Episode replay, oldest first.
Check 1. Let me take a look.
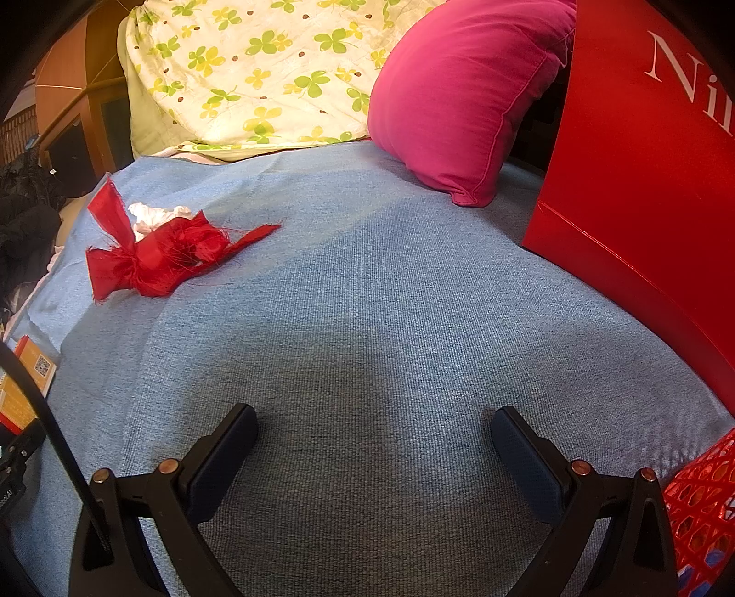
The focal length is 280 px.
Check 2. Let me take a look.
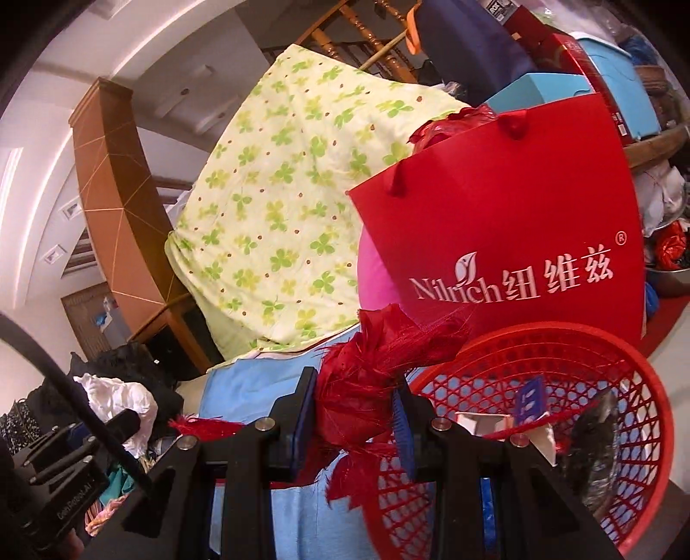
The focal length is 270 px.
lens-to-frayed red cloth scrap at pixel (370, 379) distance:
9.9 centimeters
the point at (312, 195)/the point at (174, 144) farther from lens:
The point at (174, 144)
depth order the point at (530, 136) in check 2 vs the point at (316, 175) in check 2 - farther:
The point at (316, 175) in check 2
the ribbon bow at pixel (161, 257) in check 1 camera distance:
14.8 centimeters
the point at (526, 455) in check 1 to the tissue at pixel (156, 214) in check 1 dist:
30.9 centimeters
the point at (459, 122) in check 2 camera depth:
35.6 centimeters
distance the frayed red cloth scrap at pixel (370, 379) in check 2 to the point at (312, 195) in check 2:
109.9 centimeters
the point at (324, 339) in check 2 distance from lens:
95.3 centimeters
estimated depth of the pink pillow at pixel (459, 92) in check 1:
18.5 centimeters
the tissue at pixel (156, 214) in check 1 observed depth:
18.8 centimeters
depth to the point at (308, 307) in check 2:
105.5 centimeters
